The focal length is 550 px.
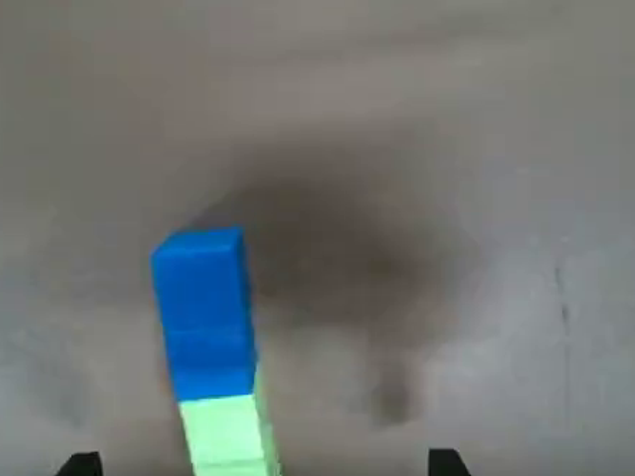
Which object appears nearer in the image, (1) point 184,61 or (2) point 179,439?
(1) point 184,61

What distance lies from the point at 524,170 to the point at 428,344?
0.053m

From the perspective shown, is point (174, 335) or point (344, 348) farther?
point (344, 348)

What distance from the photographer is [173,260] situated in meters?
0.122

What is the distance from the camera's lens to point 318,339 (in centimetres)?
15.4

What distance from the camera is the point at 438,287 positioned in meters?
0.151

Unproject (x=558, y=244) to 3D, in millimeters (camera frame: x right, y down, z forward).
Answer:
(64, 2, 148)

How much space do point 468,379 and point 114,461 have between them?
10.8 centimetres

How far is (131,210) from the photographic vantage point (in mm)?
144

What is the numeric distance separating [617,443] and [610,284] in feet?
0.167

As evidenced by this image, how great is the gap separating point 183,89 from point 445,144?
0.067 metres

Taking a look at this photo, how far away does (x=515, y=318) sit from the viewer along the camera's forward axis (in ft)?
0.502

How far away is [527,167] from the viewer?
14.3 centimetres

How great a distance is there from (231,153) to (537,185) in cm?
7.9

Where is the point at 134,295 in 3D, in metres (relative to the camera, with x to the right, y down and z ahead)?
(-0.050, 0.016, 0.150)

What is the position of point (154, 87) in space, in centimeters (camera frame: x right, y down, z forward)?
(-4.0, -3.7, 13.7)

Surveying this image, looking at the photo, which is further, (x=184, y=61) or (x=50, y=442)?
(x=50, y=442)

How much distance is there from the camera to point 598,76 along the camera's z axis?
0.452ft

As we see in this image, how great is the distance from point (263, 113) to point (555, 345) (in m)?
0.102

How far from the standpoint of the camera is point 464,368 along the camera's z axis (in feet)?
0.513

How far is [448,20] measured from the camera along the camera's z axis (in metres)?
0.134
